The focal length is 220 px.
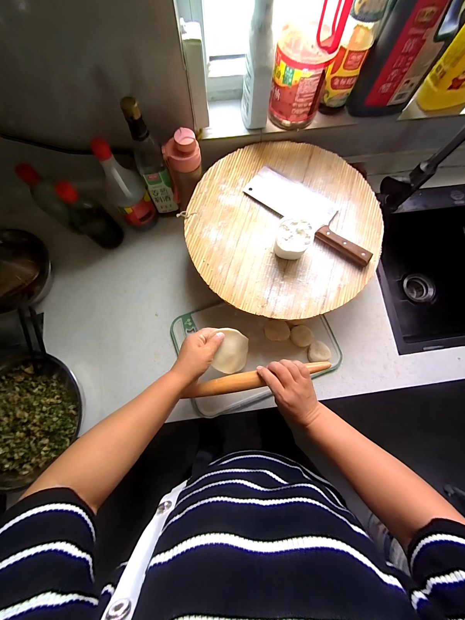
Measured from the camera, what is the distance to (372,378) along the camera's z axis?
56.2 cm

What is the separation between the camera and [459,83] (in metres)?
0.49

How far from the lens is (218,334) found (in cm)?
44.4

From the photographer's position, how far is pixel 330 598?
17.4 centimetres

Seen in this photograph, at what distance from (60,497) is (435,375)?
798 millimetres

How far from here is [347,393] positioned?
0.55 meters

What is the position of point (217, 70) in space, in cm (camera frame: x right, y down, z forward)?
(-3.5, -54.3, 50.4)

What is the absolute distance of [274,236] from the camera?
1.616 feet

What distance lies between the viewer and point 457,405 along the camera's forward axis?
5.496ft

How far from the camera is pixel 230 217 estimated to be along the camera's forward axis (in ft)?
1.65

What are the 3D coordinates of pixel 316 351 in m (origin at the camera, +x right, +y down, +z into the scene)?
(0.204, 0.101, 0.543)

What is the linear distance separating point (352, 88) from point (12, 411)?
3.427 feet

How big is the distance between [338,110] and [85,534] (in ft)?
2.98

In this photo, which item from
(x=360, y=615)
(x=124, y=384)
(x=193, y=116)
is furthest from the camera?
(x=124, y=384)

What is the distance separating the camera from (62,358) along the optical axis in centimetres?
55.3

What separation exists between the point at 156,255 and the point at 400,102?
0.70 metres

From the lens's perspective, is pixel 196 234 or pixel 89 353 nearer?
pixel 196 234

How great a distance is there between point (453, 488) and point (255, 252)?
1.81 meters

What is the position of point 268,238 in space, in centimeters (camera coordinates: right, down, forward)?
(8.0, -15.9, 49.3)

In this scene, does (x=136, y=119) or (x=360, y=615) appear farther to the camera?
(x=136, y=119)

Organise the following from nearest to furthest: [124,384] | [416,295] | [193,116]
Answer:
[193,116], [124,384], [416,295]

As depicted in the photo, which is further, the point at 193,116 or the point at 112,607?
the point at 193,116

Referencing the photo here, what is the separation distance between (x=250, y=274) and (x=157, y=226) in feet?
1.15
